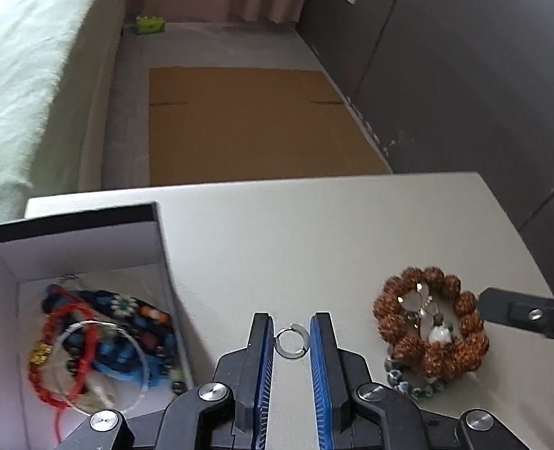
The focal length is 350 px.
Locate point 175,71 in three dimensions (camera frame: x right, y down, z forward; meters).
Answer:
(-0.364, -0.546, 1.140)

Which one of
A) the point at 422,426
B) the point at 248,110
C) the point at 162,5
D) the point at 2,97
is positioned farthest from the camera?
the point at 162,5

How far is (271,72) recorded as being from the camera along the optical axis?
124.2 cm

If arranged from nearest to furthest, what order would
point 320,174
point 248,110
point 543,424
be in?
point 543,424, point 320,174, point 248,110

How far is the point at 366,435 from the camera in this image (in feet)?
0.209

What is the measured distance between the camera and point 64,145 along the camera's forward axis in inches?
14.27

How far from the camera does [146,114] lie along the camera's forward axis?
97.1 centimetres

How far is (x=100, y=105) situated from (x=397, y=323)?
72.1cm

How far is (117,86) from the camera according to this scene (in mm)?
1032

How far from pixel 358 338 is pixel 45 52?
0.492 m

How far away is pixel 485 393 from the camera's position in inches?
7.91

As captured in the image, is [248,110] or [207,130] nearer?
[207,130]

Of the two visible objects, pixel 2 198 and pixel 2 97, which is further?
pixel 2 97

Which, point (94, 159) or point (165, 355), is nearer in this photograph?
point (165, 355)

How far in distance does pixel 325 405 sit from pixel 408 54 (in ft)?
3.404

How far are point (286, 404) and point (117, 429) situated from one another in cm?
14.0

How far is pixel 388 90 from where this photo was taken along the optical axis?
3.280 ft

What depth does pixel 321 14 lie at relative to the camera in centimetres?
128.9

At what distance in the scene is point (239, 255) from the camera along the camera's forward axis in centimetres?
23.4

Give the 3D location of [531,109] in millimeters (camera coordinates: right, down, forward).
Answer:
(513, -239, 557)

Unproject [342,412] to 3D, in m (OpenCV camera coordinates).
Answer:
(0.014, 0.040, 0.067)

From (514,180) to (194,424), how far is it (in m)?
0.779

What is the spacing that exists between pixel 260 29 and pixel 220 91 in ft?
2.056
